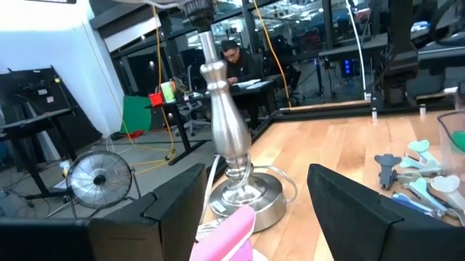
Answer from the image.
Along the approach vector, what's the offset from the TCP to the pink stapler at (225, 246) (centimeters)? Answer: 9.2cm
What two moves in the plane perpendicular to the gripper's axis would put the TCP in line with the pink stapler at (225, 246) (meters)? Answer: left: 0.020m, then down: 0.138m
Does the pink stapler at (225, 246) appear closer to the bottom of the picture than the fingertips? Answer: yes
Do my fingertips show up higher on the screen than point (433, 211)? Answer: yes
